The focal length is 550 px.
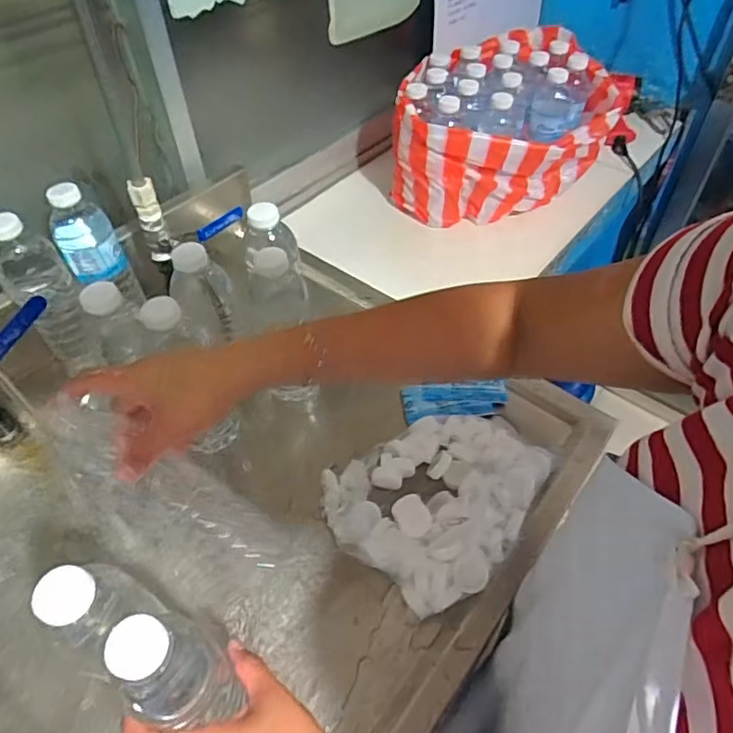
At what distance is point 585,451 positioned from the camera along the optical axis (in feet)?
1.982

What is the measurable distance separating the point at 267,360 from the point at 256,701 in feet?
0.759

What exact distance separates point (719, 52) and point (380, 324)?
1100mm

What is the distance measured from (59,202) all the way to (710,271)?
587mm

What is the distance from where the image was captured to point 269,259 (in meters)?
0.505

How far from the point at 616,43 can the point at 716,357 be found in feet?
3.890

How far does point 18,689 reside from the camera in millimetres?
479

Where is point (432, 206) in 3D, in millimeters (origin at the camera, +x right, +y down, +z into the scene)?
(108, -261, 889)

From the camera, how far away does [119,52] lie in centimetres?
67.6

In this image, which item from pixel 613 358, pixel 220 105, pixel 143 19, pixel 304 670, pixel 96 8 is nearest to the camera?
pixel 613 358

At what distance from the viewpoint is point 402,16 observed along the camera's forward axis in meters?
0.948

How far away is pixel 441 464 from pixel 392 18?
780 mm

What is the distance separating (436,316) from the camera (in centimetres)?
42.6

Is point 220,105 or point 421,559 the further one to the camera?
point 220,105

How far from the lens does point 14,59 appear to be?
2.532ft

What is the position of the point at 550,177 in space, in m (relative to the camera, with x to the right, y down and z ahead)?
(0.294, -0.303, 0.863)

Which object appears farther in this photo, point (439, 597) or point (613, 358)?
point (439, 597)

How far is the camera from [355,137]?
1013 millimetres

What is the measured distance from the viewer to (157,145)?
771 mm

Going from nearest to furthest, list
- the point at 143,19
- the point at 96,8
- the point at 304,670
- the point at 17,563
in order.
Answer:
the point at 304,670 → the point at 17,563 → the point at 143,19 → the point at 96,8

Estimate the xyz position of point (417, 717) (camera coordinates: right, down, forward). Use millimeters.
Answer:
(42, 285, 460)

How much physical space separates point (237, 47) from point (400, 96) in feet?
1.276

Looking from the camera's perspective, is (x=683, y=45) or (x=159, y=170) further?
(x=683, y=45)
